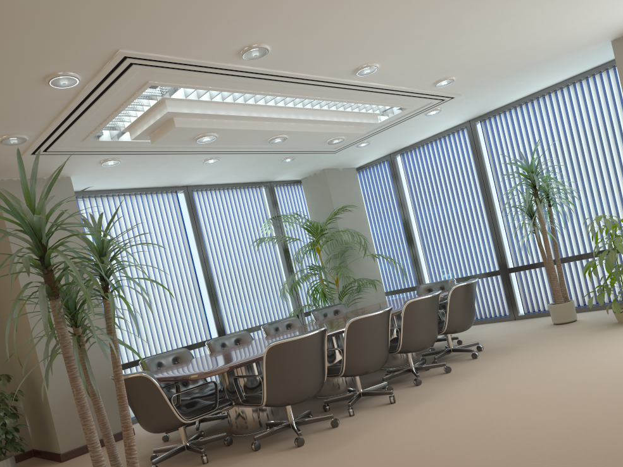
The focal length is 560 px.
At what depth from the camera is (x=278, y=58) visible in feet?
15.2

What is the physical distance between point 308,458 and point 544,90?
6031 millimetres

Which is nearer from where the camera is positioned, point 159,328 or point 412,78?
point 412,78

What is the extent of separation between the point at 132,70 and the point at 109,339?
242cm

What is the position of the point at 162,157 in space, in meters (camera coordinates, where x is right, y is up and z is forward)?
(-1.73, 0.87, 6.60)

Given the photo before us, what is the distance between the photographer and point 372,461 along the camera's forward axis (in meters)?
3.51

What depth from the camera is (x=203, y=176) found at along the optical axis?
26.2 ft

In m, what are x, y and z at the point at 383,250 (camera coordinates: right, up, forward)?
(1.30, -0.32, 10.01)

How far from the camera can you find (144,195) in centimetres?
792

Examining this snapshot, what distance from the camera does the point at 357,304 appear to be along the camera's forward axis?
9261 mm

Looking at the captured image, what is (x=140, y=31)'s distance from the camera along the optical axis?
372 cm

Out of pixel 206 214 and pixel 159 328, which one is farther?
pixel 206 214

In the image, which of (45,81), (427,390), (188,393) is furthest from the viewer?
(188,393)

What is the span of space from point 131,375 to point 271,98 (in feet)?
9.59

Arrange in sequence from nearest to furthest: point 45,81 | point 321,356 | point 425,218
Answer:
point 45,81 < point 321,356 < point 425,218

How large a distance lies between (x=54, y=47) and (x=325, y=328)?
108 inches

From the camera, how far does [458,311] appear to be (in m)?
6.06

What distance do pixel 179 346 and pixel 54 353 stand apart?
5.43 metres

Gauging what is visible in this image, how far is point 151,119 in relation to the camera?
513 cm

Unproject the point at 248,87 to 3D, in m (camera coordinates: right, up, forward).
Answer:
(-0.55, 1.28, 5.08)

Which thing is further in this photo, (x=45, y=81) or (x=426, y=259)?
(x=426, y=259)

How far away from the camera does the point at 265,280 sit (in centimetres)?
908

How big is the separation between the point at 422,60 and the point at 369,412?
3.32m
